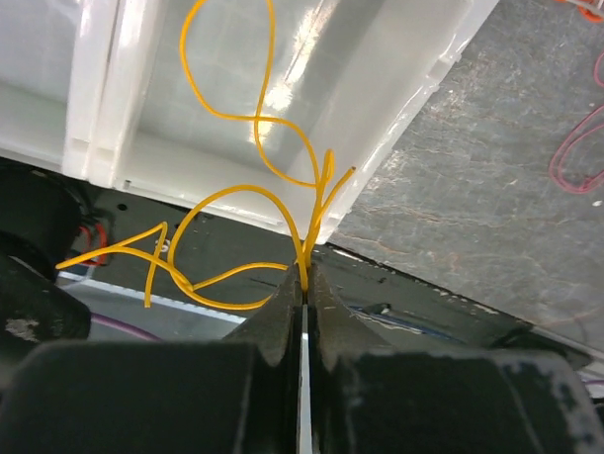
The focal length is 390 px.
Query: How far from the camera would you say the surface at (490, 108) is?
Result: 26.0 cm
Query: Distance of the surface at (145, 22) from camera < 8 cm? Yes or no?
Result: no
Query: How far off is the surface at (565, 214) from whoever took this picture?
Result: 34.2 cm
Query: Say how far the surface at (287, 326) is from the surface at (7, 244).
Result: 18.7 cm
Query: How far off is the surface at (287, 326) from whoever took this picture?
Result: 8.9 cm
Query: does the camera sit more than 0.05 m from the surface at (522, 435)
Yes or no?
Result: no
